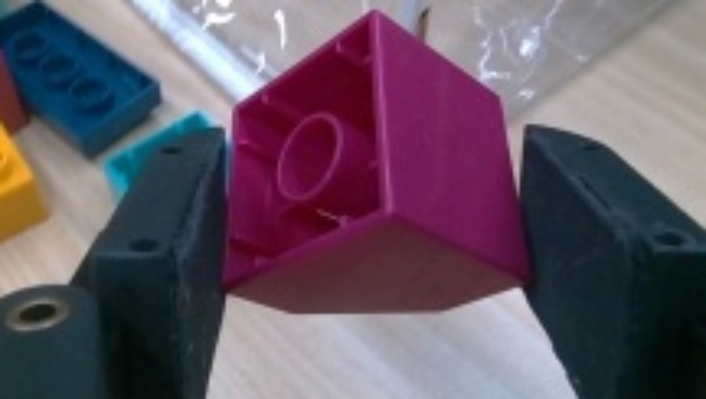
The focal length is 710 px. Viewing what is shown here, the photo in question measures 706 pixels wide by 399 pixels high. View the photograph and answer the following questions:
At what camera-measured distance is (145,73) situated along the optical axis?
22.0 centimetres

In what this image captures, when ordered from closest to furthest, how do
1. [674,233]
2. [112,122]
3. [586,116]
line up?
[674,233] < [112,122] < [586,116]

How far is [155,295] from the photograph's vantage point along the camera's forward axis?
6.9cm

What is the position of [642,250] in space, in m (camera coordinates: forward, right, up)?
(0.072, 0.028, -0.005)

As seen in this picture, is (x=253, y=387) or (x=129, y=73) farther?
(x=129, y=73)

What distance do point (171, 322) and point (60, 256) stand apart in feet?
0.46

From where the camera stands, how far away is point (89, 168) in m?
0.21

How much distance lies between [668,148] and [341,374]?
134mm

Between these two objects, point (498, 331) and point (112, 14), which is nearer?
point (498, 331)

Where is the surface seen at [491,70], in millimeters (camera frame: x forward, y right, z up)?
(254, 49, 46)

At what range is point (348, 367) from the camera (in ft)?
0.61

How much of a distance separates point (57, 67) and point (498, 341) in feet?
0.53

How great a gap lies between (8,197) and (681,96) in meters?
0.22

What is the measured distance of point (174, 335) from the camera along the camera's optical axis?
0.07 meters

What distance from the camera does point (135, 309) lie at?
7.0cm

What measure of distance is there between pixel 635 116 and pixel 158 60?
166 millimetres

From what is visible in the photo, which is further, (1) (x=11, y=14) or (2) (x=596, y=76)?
(2) (x=596, y=76)

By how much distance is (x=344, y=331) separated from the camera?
0.19m

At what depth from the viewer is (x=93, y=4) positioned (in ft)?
0.85

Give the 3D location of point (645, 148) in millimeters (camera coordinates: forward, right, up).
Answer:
(237, 96, 17)

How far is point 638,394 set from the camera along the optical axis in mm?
77

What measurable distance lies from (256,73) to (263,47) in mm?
17

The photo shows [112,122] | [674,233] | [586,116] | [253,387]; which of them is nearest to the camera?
[674,233]
